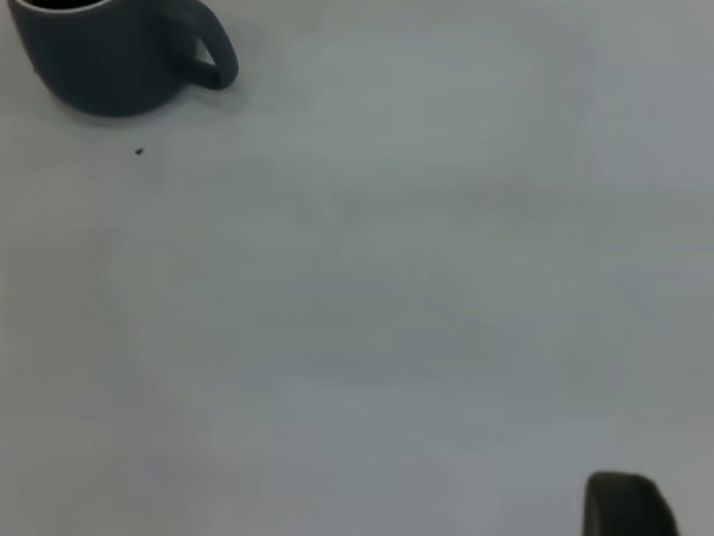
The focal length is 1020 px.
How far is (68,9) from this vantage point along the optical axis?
504 millimetres

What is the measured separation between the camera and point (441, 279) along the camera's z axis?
476 millimetres

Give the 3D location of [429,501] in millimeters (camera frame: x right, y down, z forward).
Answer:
(30, 98, 428)

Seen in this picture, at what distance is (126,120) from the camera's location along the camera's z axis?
0.53 m

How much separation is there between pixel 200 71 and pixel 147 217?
0.267 feet

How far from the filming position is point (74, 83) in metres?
0.50

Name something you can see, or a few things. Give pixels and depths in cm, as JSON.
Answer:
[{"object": "cup", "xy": [99, 21], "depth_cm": 46.2}]

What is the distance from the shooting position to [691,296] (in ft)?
1.53

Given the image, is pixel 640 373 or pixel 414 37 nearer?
pixel 640 373

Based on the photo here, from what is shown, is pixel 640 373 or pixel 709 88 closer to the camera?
pixel 640 373

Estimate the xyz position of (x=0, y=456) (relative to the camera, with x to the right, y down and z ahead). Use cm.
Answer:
(-15.3, 8.1, 44.8)

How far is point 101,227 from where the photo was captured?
0.50 metres

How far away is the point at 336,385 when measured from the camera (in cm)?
45.4

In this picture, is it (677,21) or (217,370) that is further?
(677,21)

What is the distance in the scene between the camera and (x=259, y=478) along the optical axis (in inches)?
17.20

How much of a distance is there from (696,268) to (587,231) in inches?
2.06

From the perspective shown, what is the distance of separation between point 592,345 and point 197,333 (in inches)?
7.05
